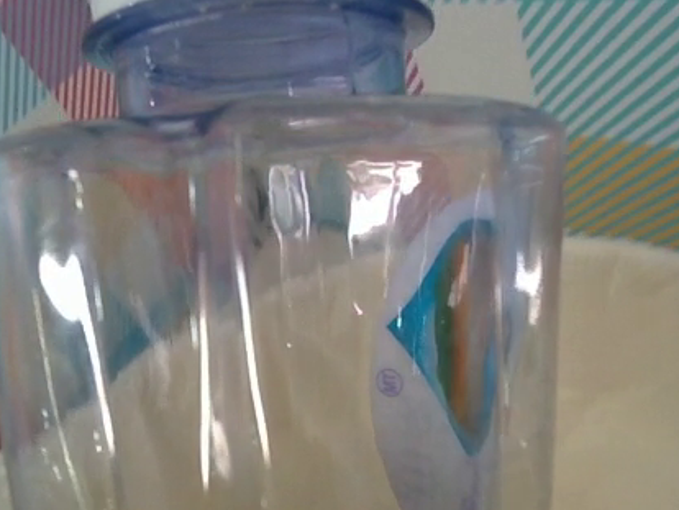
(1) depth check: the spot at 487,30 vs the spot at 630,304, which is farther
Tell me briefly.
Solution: The spot at 487,30 is farther.
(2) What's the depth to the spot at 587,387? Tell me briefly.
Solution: Close to 0.209m.
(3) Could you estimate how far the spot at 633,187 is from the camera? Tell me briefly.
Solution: Maybe 0.408m.
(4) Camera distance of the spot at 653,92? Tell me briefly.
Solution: Looks like 0.354m.
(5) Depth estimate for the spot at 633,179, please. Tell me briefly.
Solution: Around 0.403m.
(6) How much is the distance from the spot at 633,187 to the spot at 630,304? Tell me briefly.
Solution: Estimated: 0.262m.
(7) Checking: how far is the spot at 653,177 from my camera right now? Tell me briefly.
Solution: It's 0.393m away.
